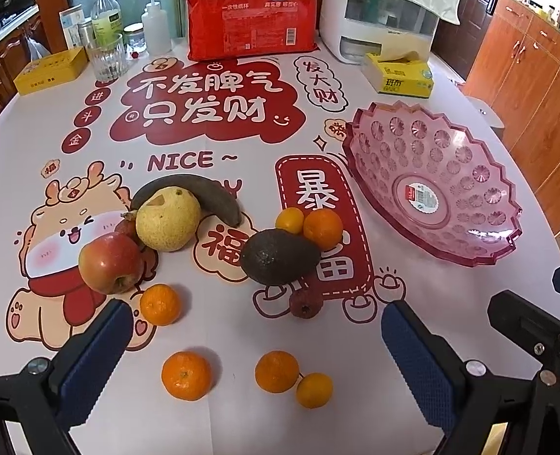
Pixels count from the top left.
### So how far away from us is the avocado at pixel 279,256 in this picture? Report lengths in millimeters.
283

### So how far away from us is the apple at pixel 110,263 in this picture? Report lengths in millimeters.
246

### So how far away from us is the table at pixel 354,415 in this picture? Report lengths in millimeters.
245

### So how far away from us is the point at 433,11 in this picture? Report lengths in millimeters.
455

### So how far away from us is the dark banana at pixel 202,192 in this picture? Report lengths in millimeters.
335

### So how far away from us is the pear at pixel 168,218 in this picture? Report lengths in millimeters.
279

